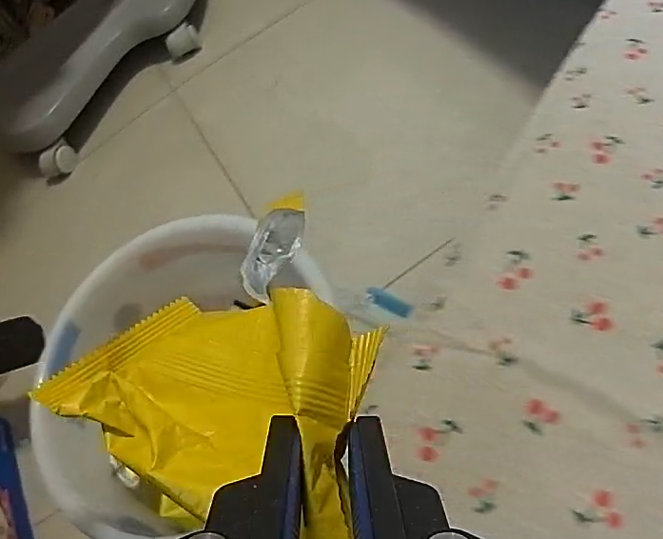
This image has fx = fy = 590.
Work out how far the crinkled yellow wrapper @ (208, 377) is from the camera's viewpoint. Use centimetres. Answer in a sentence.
Measured from the camera, the crinkled yellow wrapper @ (208, 377) is 14.8 centimetres away.
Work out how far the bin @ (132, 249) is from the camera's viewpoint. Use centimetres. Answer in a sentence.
Measured from the camera, the bin @ (132, 249) is 33.4 centimetres away.
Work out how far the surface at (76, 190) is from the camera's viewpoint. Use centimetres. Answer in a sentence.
Measured from the camera, the surface at (76, 190) is 93.9 centimetres away.
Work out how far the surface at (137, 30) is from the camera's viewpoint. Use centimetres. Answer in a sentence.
Measured from the camera, the surface at (137, 30) is 100.7 centimetres away.
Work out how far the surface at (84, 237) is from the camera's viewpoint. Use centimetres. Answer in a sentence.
Measured from the camera, the surface at (84, 237) is 86.5 centimetres away.
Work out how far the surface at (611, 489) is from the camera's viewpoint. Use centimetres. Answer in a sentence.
Measured from the camera, the surface at (611, 489) is 17.6 centimetres away.
